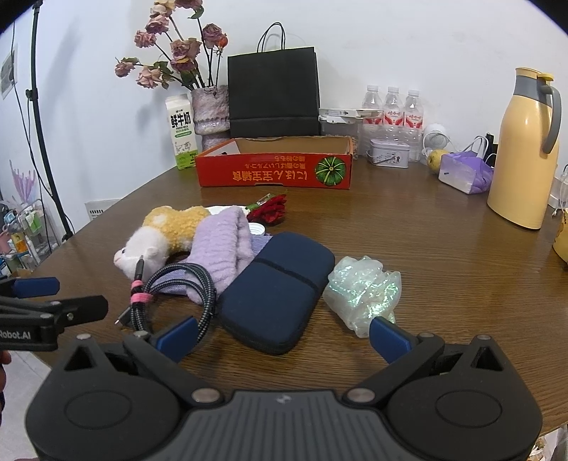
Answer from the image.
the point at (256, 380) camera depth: 18.2 cm
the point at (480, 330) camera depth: 19.5 cm
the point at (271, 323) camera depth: 19.3 cm
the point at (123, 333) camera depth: 22.0 cm
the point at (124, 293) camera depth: 27.2 cm
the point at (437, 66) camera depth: 53.7 cm
